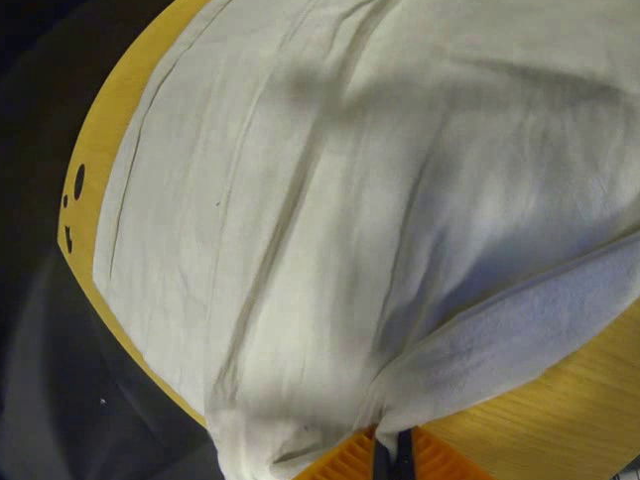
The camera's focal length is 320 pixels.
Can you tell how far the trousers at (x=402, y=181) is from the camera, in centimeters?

11.7 centimeters

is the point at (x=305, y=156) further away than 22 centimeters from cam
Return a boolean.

false

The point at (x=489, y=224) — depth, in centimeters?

10.0 centimeters

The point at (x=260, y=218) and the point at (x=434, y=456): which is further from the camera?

the point at (x=260, y=218)

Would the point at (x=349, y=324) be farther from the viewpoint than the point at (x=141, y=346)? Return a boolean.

false

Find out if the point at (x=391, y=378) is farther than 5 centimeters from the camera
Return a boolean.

true

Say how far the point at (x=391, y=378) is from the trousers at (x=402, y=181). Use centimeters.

9.0 centimeters

